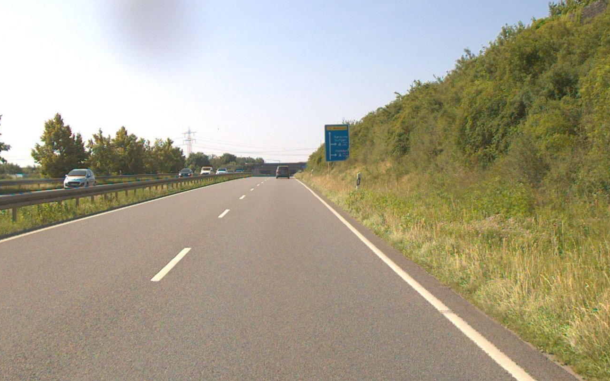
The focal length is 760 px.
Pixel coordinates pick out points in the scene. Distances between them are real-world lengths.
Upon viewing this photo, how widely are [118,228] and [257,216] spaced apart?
5250 mm

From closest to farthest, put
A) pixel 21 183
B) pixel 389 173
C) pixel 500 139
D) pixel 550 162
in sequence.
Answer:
pixel 550 162 < pixel 500 139 < pixel 389 173 < pixel 21 183

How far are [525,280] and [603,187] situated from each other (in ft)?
26.6

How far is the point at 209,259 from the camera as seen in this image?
1226cm

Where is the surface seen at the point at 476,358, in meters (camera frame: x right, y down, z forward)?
(1.38, 1.29, 6.24)

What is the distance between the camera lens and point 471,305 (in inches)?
337

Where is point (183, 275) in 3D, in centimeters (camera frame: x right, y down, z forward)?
(-167, 111, 1049)

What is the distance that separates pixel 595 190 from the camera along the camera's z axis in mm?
16343

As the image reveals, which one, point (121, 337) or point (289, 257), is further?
point (289, 257)

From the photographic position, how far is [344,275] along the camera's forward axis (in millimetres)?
10681

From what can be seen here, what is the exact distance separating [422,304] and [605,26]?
50.0 ft

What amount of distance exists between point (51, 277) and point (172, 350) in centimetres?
450

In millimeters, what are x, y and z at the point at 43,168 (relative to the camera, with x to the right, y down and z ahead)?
(-25856, -2111, 74953)

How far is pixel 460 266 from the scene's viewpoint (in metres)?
10.5

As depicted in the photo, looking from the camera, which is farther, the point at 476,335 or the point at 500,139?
the point at 500,139

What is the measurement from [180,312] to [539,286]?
3.87 m

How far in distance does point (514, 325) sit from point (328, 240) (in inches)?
337

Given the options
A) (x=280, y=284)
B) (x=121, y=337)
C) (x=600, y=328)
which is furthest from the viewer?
(x=280, y=284)

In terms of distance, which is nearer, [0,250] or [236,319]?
[236,319]

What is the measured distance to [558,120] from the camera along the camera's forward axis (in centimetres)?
1969

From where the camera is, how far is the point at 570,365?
615 cm

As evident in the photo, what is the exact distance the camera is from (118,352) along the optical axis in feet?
20.4

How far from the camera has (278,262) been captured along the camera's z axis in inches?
476
